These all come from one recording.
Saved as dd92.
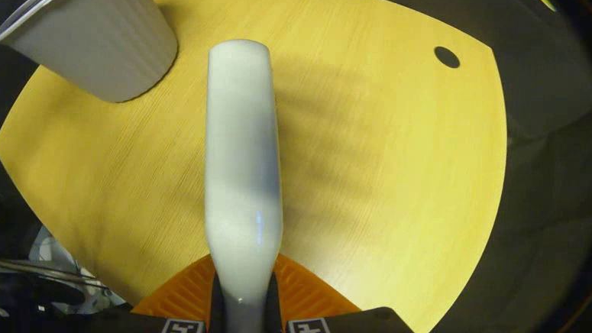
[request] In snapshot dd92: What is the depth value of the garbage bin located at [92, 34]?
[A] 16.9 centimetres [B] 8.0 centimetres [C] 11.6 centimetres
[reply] [C] 11.6 centimetres
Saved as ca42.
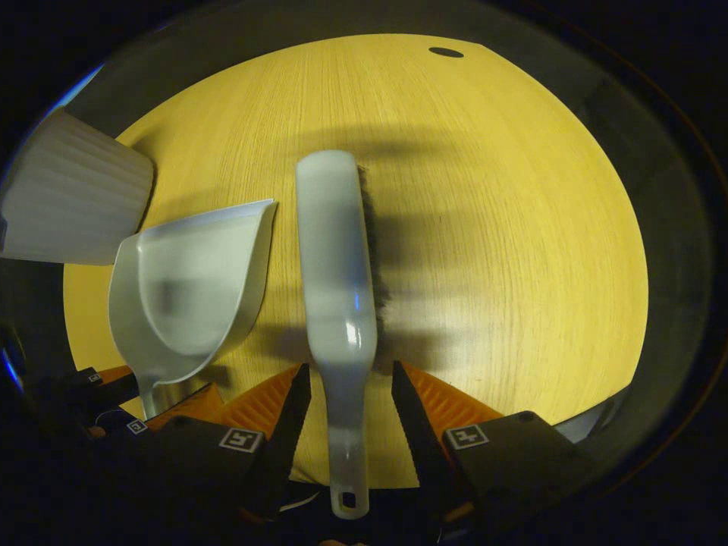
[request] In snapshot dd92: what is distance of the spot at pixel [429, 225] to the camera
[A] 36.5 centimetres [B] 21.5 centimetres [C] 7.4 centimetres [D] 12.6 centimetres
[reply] [B] 21.5 centimetres
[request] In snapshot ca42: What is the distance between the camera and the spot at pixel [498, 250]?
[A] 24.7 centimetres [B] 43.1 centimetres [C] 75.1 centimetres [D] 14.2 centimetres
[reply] [D] 14.2 centimetres
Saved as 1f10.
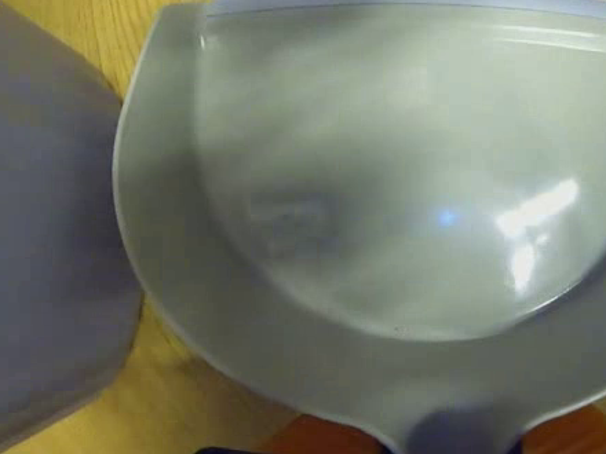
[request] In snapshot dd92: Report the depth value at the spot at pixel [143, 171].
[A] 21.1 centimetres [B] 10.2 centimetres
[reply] [A] 21.1 centimetres
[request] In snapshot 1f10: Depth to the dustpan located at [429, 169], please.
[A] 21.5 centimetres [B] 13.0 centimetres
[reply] [B] 13.0 centimetres
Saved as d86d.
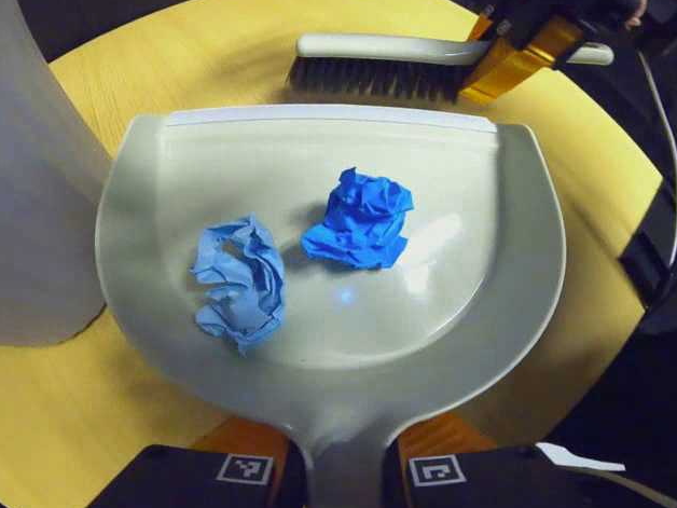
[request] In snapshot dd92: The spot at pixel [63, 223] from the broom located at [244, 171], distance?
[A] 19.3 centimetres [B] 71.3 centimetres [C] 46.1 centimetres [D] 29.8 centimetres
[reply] [D] 29.8 centimetres
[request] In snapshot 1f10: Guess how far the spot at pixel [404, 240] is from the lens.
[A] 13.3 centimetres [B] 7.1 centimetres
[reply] [A] 13.3 centimetres
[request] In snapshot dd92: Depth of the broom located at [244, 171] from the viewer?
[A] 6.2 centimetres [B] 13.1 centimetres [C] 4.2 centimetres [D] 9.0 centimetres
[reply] [D] 9.0 centimetres
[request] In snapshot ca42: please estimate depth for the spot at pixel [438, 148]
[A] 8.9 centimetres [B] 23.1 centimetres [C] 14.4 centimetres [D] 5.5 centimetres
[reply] [C] 14.4 centimetres
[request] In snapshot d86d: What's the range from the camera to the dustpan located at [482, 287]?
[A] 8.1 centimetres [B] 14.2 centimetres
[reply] [B] 14.2 centimetres
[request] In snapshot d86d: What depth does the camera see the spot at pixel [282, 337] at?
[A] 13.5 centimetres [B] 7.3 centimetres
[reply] [A] 13.5 centimetres
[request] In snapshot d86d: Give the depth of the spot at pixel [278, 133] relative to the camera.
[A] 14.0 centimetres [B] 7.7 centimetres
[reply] [A] 14.0 centimetres
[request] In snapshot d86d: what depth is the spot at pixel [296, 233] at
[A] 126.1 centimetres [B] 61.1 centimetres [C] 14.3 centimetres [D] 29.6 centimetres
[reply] [C] 14.3 centimetres
